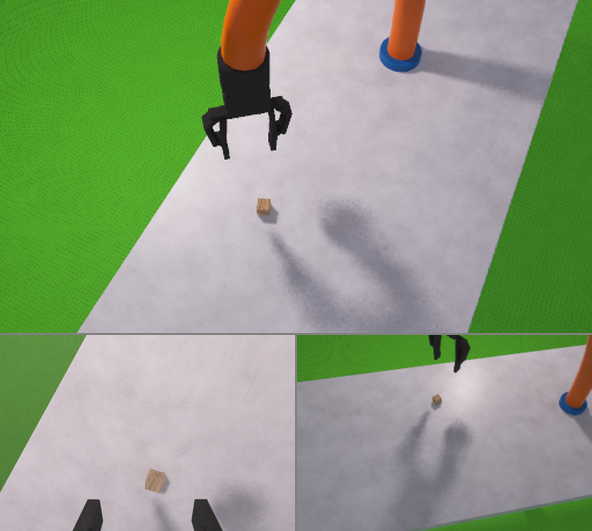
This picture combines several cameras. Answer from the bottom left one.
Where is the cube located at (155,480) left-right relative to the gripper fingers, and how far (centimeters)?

1.1 cm to the right

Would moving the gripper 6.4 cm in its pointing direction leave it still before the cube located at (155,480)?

yes

